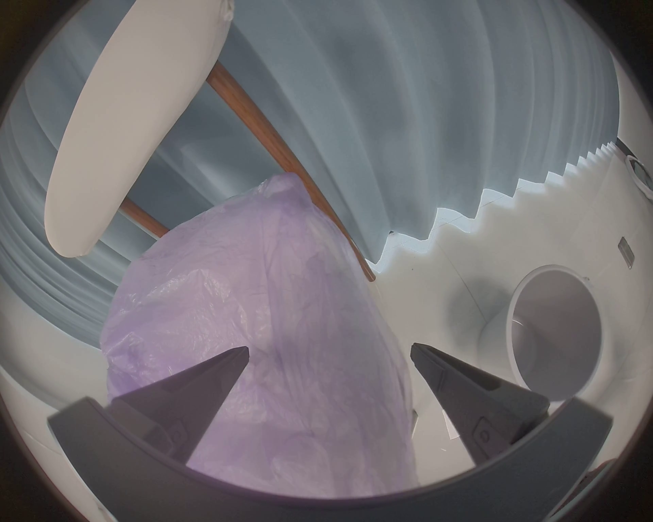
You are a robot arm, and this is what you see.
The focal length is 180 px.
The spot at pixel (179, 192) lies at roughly 14 in from the camera.
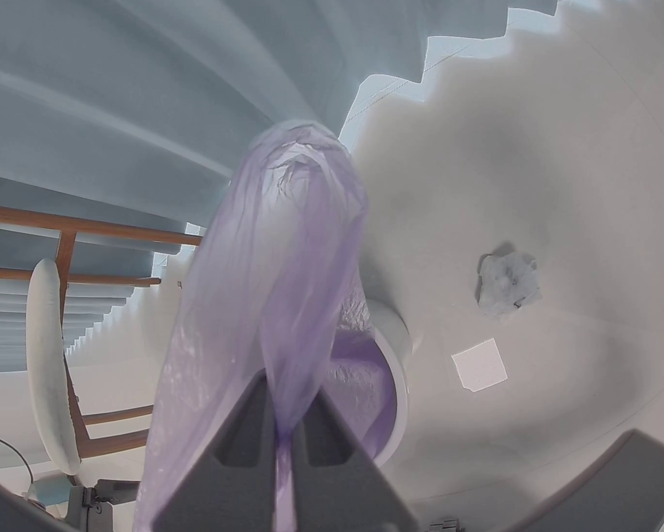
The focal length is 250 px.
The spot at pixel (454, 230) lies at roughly 17 in from the camera.
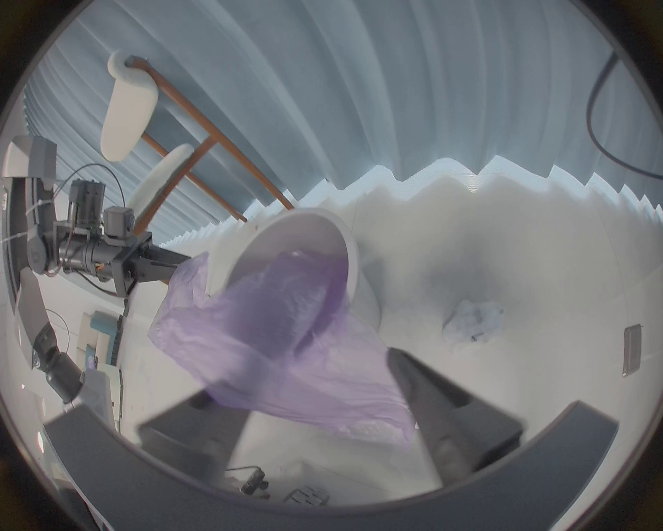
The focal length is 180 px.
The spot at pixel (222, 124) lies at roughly 16 in from the camera.
